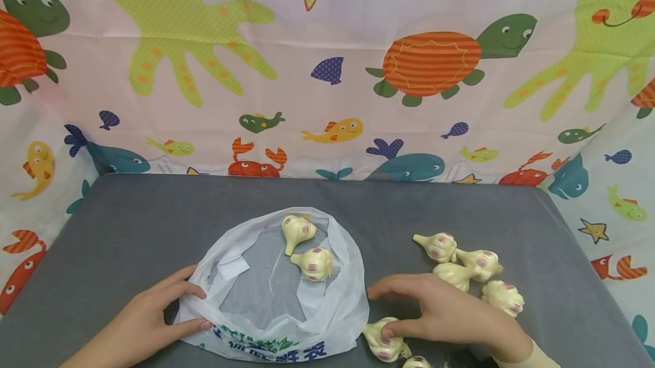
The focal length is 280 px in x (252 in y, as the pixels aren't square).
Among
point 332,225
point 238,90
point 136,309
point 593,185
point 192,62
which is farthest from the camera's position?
point 593,185

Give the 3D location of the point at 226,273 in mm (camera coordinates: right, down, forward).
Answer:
(-172, 170, 479)

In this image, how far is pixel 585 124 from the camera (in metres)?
0.521

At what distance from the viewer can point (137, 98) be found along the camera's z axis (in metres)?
0.466

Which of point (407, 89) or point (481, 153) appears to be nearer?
point (407, 89)

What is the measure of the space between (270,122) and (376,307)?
393 millimetres

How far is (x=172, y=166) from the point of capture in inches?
23.87

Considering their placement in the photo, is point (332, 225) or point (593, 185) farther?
point (593, 185)

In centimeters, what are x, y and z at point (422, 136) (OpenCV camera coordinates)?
(18.6, -10.3, 54.1)

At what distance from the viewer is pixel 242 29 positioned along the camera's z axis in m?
0.384

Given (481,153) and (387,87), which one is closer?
(387,87)

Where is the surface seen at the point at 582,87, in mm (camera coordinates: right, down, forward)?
(420, -177, 455)

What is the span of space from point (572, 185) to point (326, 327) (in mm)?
670

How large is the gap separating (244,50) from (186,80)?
0.366 ft

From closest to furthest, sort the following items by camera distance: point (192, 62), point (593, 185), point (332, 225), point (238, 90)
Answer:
point (192, 62)
point (238, 90)
point (332, 225)
point (593, 185)

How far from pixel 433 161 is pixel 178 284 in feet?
1.740

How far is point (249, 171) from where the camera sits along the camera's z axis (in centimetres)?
61.9

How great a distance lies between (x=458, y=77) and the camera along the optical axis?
442 millimetres

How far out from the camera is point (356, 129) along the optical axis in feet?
1.716

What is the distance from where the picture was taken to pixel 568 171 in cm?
66.3

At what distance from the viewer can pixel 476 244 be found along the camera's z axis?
54.5 centimetres

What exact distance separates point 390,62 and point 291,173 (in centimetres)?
31.7

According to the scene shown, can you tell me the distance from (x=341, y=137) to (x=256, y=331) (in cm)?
38.7
